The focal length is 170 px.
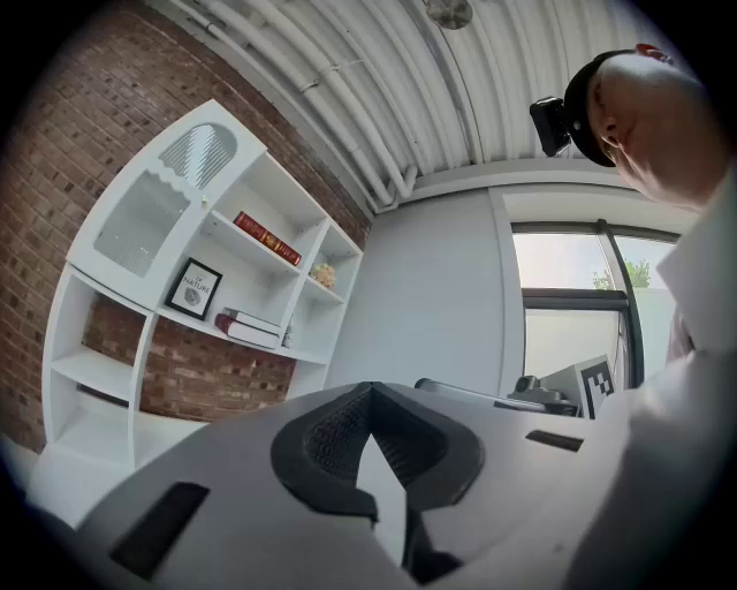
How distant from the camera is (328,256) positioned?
3.514 feet

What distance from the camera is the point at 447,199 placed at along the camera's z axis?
1269mm

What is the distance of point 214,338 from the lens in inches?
23.97

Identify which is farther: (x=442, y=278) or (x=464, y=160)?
(x=464, y=160)

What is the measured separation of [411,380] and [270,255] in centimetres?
85.4

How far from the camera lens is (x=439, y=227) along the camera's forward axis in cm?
118.0

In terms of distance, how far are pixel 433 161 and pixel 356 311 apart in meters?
1.409

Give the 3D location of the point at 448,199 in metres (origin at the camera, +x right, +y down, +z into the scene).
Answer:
(0.664, -0.793, 1.262)

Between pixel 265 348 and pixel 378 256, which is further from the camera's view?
pixel 378 256

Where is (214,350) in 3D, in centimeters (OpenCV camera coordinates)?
(-67.9, 24.5, 60.5)

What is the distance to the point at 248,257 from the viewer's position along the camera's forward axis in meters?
0.633

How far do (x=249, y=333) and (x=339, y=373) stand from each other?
70.2 cm

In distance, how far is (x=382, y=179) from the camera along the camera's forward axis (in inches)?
54.44

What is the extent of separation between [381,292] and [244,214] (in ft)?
2.919

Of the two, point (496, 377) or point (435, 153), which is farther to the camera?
point (435, 153)

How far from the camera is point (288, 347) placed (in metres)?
0.626

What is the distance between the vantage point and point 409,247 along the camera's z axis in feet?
4.041

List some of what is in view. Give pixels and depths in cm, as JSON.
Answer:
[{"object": "red book", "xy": [266, 240], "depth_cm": 53.4}]
